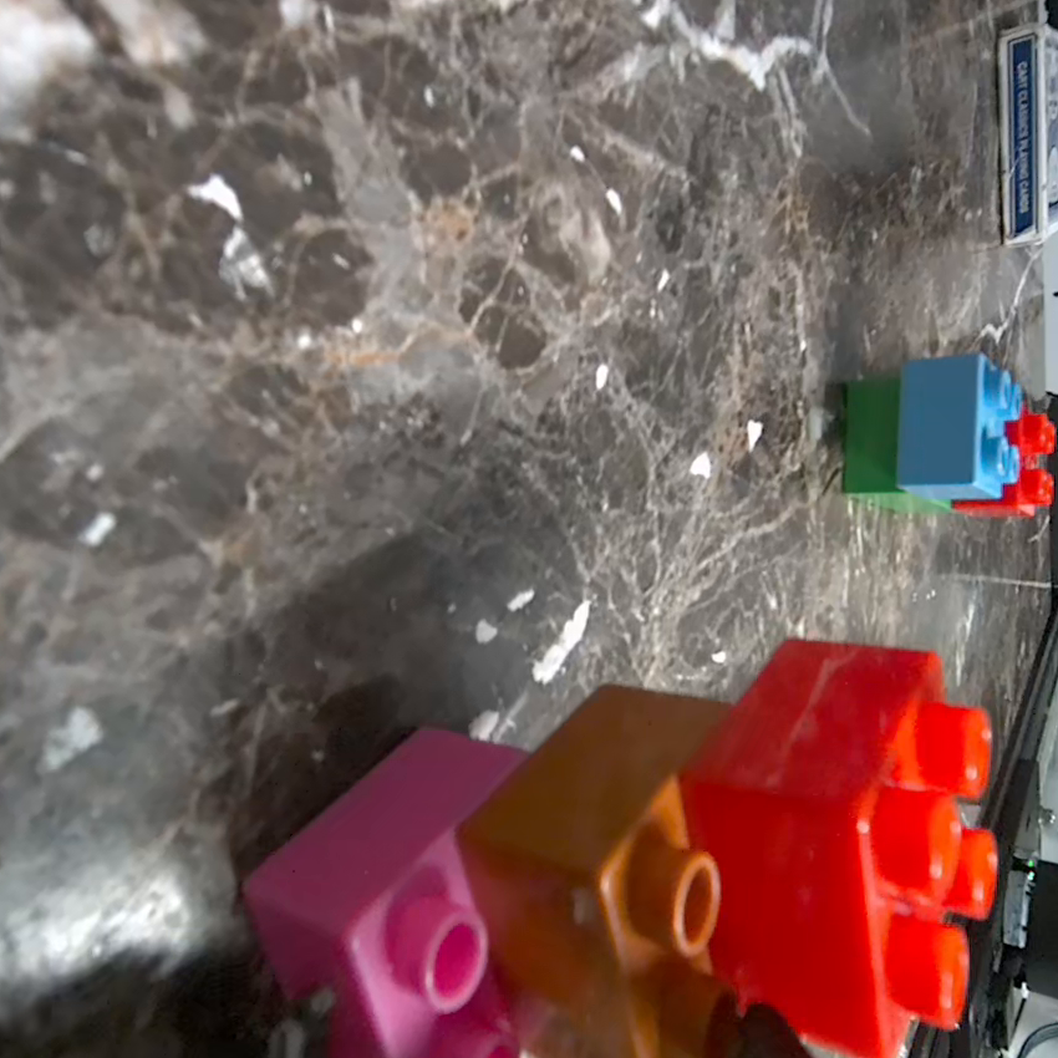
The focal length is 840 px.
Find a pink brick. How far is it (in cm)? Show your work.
Pixel: (359, 899)
Opposite edges: (261, 944), (487, 949)
Apparent span = √((487 − 261)² + (949 − 944)²) = 226 px
Real span ≈ 2.5 cm
Distance = focal length × real span / apparent span = 840 × 2.5 / 226 = 9.3 cm
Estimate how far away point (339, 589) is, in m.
0.10
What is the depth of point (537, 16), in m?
0.13
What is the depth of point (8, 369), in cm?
7.5
